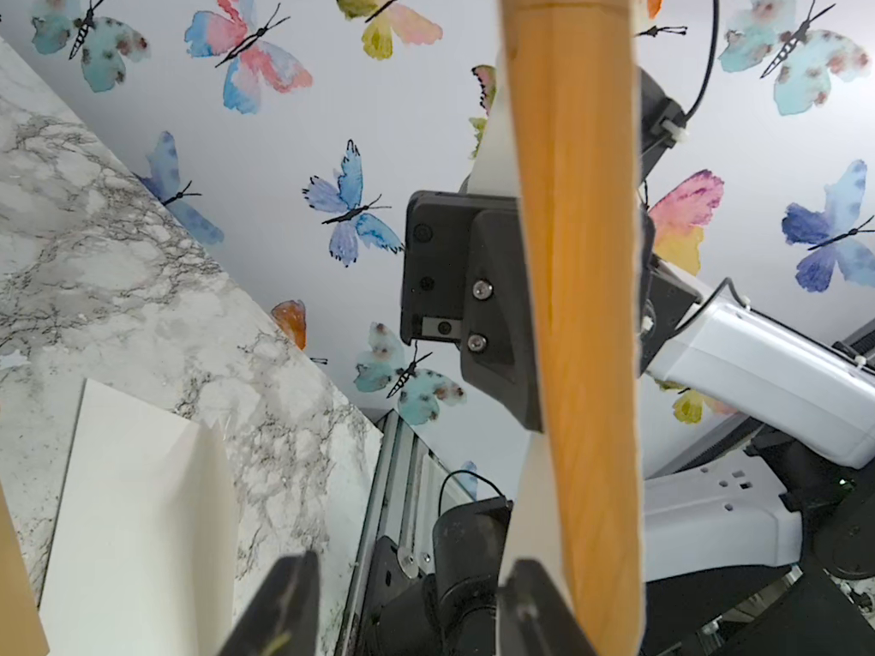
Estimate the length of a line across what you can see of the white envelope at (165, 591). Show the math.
Real size ≈ 12.5 cm
Edge pixels: (48, 568), (231, 604)
Apparent size = √((231 − 48)² + (604 − 568)²) = 187 px
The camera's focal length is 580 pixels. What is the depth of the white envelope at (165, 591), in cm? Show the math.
Depth = focal length × real size ÷ apparent size = 580 × 12.5 ÷ 187 = 38.8 cm
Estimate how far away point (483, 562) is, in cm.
42.7
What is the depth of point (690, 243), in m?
0.678
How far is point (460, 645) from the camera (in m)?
0.407
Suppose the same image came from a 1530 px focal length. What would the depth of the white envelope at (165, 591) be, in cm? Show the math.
Depth = focal length × real size ÷ apparent size = 1530 × 12.5 ÷ 187 = 102.3 cm
